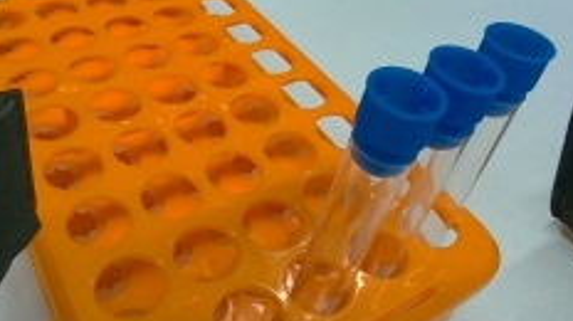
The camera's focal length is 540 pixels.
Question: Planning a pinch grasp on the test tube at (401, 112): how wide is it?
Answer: 15 millimetres

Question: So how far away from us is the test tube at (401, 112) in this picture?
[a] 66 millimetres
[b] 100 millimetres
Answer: [b] 100 millimetres

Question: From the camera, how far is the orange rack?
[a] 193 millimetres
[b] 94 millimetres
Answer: [a] 193 millimetres

